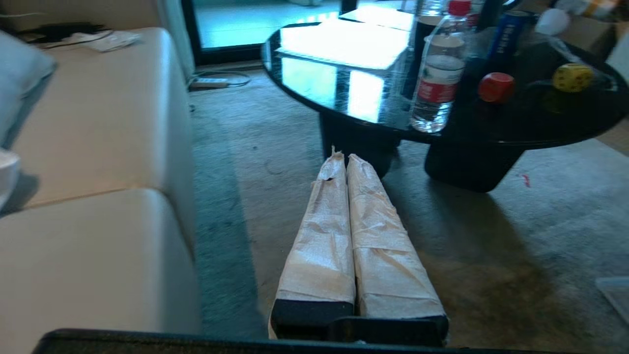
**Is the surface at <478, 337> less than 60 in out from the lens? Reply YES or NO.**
YES

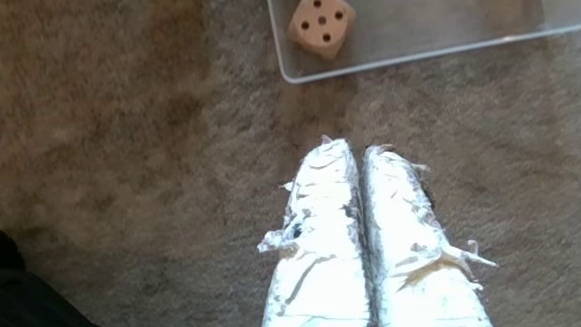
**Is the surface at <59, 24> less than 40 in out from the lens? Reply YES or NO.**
YES

